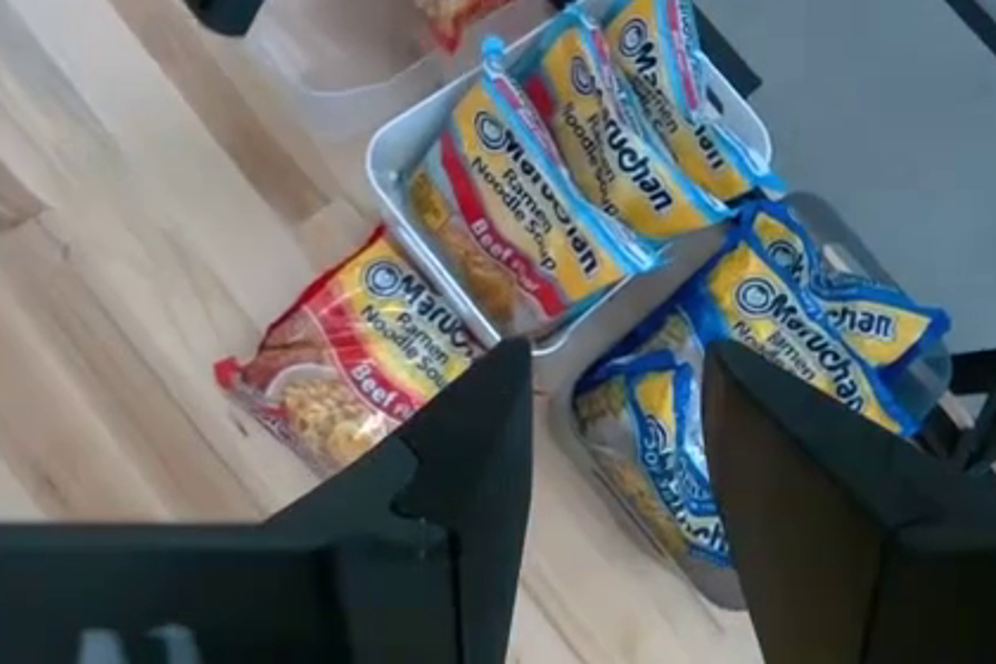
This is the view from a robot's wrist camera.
> so is the white bin at (401, 143) left of the tool tip or what
[A] No [B] Yes
[B]
> How far is the white bin at (401, 143) beyond where the jaws currently end, along the gripper axis?
[A] 21.6 inches [B] 11.5 inches
[B]
